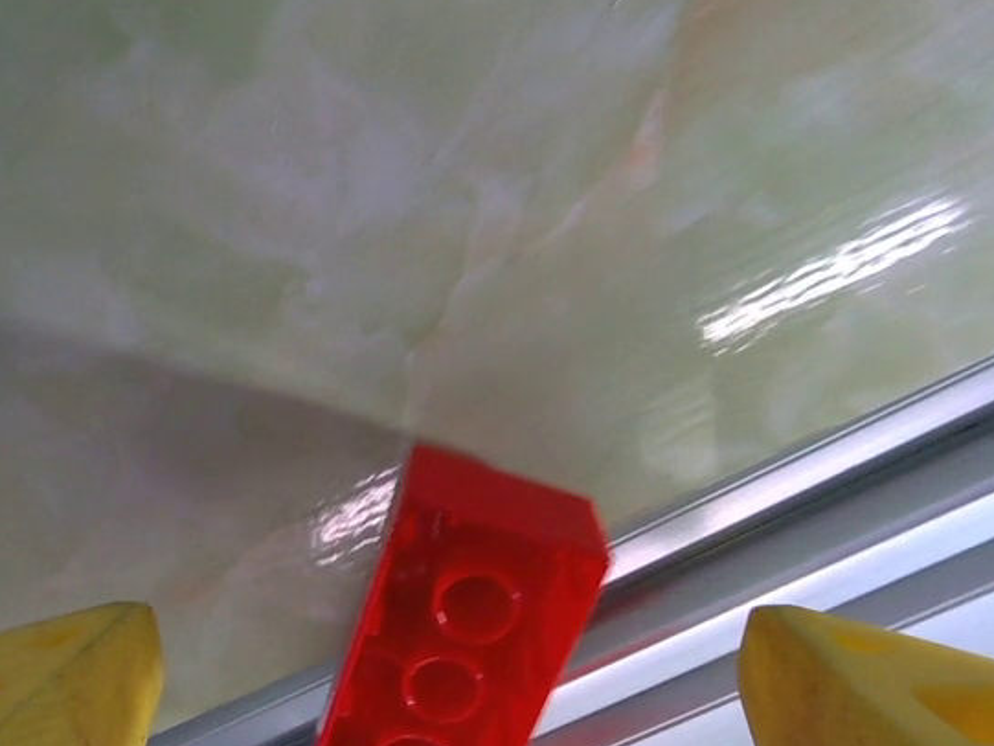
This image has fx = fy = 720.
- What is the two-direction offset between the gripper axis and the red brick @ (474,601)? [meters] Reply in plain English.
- 0.004m right and 0.012m down, roughly.
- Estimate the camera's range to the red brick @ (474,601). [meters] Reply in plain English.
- Roughly 0.110m from the viewpoint.
